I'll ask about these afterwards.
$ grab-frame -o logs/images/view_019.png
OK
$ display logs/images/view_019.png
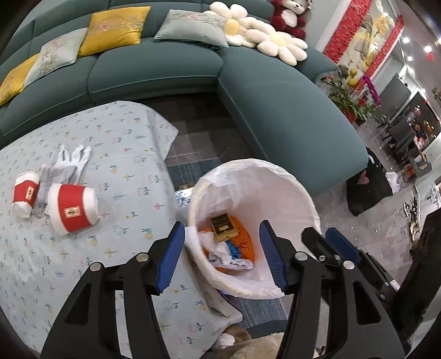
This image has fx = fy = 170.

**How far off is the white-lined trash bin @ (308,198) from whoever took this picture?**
310 mm.

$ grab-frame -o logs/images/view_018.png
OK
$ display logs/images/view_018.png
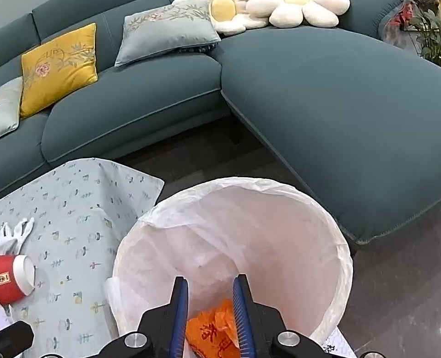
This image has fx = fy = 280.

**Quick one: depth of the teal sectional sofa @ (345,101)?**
585 mm.

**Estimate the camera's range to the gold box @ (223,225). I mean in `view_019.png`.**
437 mm.

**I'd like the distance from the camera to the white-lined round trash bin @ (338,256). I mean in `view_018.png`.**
252 mm.

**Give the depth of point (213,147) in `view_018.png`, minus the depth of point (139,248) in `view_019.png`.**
1015 mm.

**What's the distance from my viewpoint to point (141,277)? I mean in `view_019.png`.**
61 mm.

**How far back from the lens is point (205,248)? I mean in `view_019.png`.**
383 mm.

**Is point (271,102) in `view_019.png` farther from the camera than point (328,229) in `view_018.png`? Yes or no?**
Yes.

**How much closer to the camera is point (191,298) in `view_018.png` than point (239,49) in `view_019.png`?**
442 mm.

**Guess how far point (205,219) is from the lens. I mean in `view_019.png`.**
421 mm.

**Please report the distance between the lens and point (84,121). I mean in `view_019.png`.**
298 mm.

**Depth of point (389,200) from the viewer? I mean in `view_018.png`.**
428 mm.

